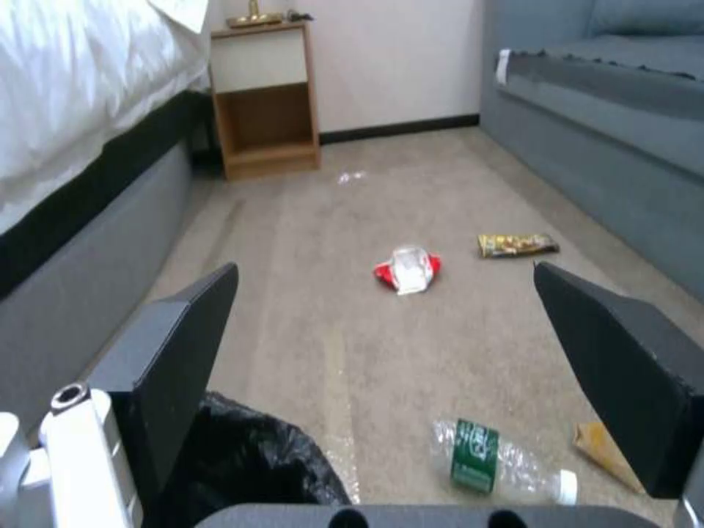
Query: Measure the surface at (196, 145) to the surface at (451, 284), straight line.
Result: 55.9 inches.
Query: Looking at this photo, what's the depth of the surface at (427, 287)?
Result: 33.0 inches.
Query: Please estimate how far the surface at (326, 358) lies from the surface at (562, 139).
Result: 35.4 inches.
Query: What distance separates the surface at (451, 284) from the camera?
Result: 33.0 inches.
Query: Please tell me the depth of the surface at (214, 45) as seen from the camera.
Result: 53.2 inches.
